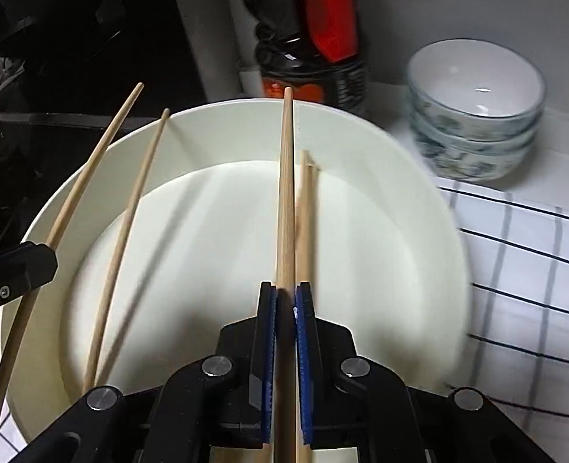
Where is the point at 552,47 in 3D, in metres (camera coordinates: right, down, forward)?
(0.252, -0.168, 0.238)

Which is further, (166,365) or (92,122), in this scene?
(92,122)

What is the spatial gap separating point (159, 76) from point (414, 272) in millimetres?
328

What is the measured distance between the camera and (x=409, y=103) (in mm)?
265

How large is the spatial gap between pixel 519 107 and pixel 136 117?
0.430m

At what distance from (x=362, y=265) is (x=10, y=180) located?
395 mm

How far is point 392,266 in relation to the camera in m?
0.232

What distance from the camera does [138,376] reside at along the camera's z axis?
0.207 meters

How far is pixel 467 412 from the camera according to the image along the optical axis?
6.2cm

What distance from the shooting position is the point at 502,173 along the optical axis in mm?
257

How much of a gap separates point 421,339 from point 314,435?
0.148 metres

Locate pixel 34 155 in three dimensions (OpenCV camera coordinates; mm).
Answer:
(-398, -115, 469)

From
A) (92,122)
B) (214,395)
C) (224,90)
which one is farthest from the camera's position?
(92,122)

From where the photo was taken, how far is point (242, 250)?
0.849ft

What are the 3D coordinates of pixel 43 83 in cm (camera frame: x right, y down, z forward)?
(-38.9, -23.2, 45.6)

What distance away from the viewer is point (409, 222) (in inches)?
8.93

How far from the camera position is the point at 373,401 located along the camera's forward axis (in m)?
0.068

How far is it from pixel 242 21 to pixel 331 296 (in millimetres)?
320

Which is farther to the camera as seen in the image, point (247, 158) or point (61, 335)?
point (247, 158)

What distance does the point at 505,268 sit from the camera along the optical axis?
0.766 feet

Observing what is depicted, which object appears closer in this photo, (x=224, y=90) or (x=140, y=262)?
(x=140, y=262)

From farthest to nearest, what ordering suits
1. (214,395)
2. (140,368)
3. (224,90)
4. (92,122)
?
(92,122)
(224,90)
(140,368)
(214,395)

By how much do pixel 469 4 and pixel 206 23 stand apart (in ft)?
0.857
